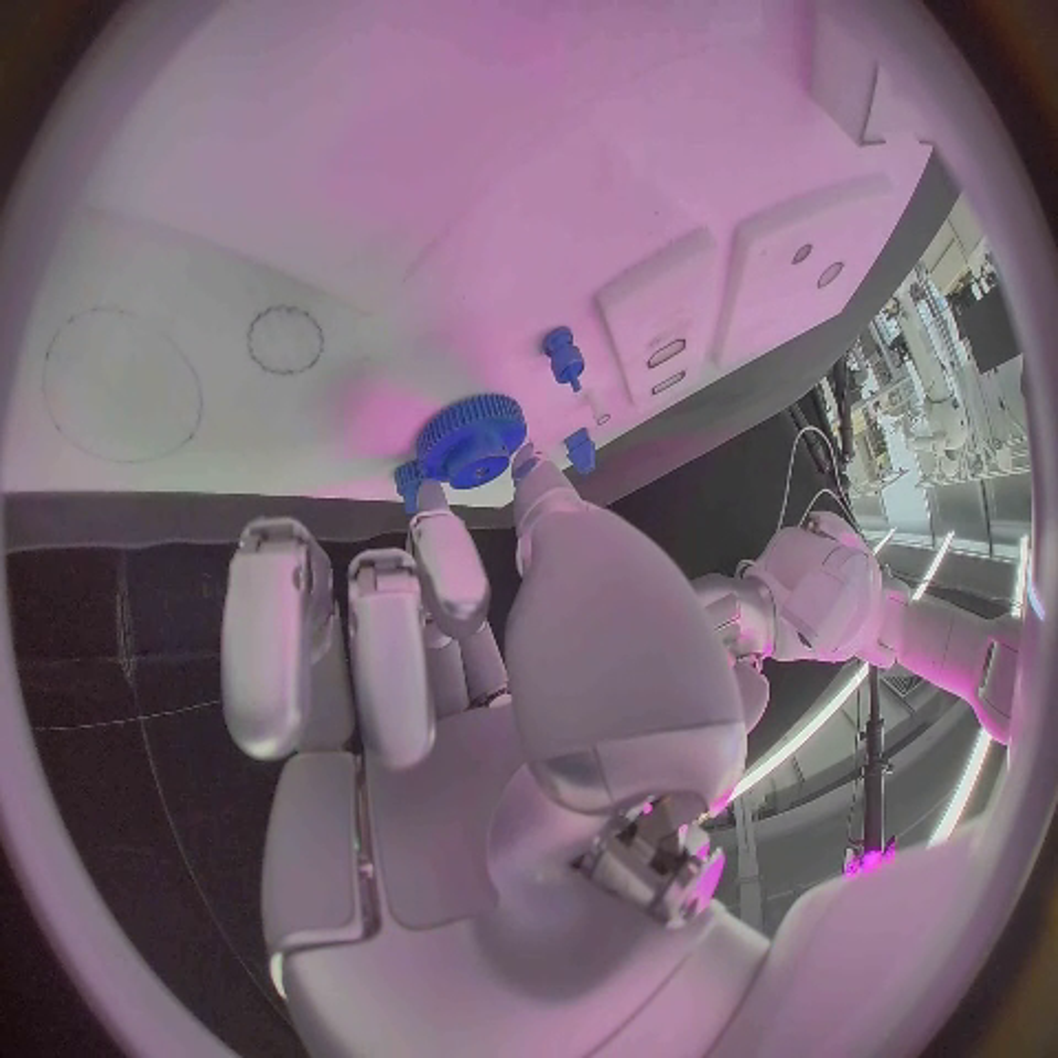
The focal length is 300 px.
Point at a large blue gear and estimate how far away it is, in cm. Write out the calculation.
Location: (472, 441)
Opposite edges: (422, 466), (523, 416)
Span in pixels = √((523 − 422)² + (466 − 416)²) = 113 px
True span ≈ 5.6 cm
Depth = focal length × true span / span in pixels = 300 × 5.6 / 113 = 14.9 cm
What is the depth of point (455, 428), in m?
0.135
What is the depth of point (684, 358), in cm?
15.4
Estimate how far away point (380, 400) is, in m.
0.112
